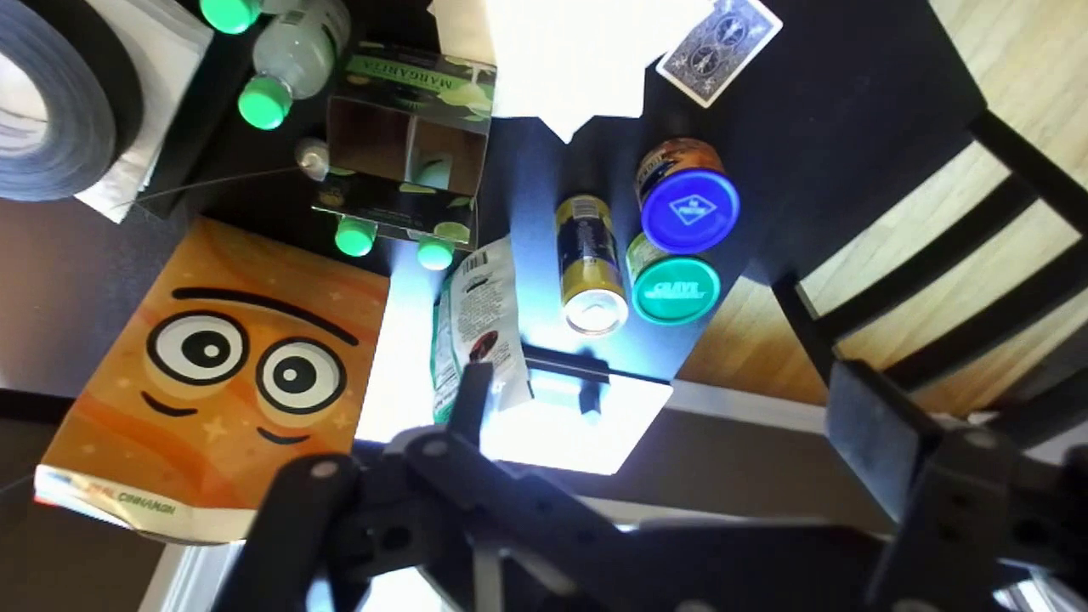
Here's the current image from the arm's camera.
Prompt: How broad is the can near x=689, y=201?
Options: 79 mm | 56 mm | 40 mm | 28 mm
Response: 79 mm

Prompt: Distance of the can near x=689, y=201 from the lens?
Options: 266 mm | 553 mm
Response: 553 mm

